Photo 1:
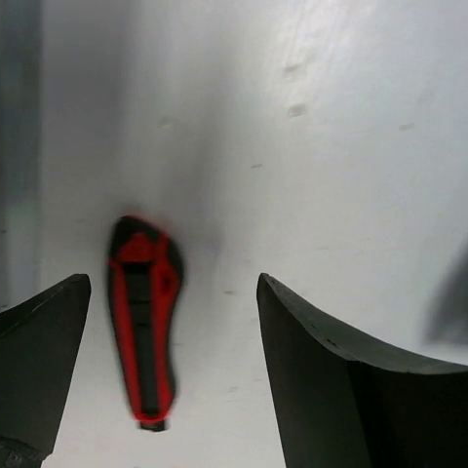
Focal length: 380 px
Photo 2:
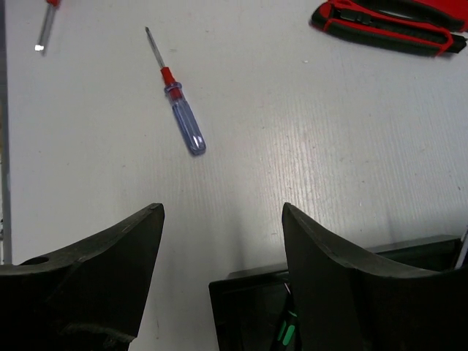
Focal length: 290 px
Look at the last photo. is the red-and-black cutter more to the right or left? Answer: right
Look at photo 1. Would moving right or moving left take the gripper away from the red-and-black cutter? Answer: right
